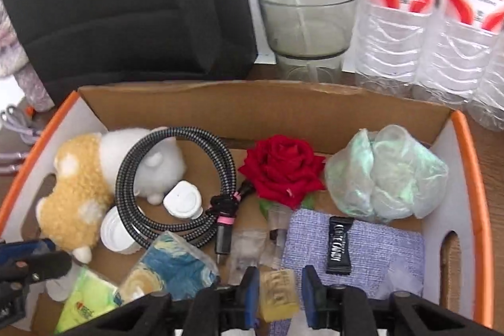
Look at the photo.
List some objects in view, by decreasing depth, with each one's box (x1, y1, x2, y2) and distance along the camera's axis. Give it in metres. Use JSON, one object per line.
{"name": "white plastic cap", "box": [163, 180, 203, 219], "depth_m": 0.215}
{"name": "white plastic cap", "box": [100, 206, 140, 254], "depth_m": 0.202}
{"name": "red rose", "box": [239, 135, 325, 209], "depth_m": 0.201}
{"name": "coiled black cable", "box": [115, 127, 236, 248], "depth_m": 0.198}
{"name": "plush dog toy", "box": [36, 128, 185, 264], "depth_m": 0.193}
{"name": "black candy packet", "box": [326, 216, 354, 276], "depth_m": 0.181}
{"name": "iridescent plastic bag", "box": [325, 125, 448, 222], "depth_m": 0.172}

